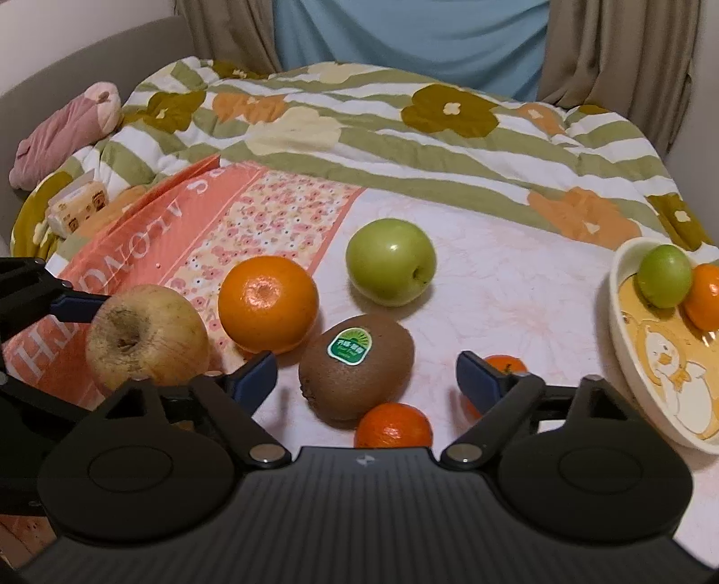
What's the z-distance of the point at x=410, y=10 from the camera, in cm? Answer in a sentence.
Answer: The depth of the point at x=410, y=10 is 104.1 cm.
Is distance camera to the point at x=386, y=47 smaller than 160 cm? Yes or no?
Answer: Yes
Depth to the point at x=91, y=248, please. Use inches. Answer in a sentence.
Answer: The distance between the lens and the point at x=91, y=248 is 7.7 in.
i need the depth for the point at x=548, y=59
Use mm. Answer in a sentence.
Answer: The point at x=548, y=59 sits 906 mm from the camera.
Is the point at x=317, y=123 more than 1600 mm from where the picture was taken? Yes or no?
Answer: No
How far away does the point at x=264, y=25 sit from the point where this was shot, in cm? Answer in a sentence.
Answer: Measured from the camera, the point at x=264, y=25 is 109.8 cm away.
